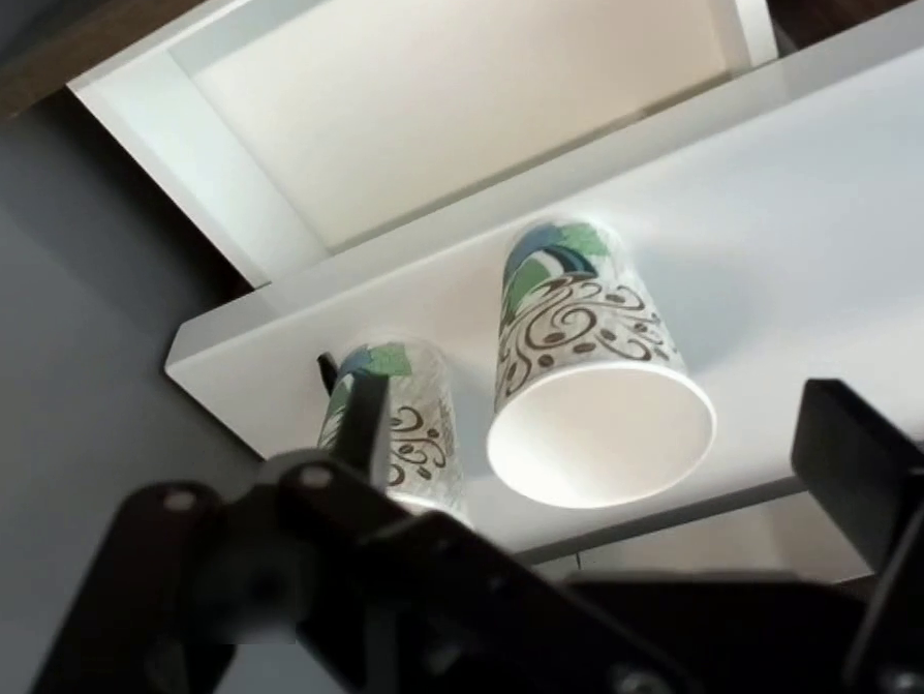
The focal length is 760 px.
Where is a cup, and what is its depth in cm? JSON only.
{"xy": [603, 426], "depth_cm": 30.0}
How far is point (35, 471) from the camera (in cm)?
35.9
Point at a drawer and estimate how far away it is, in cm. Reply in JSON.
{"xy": [387, 74], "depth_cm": 46.4}
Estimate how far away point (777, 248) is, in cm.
37.6
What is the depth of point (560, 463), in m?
0.31
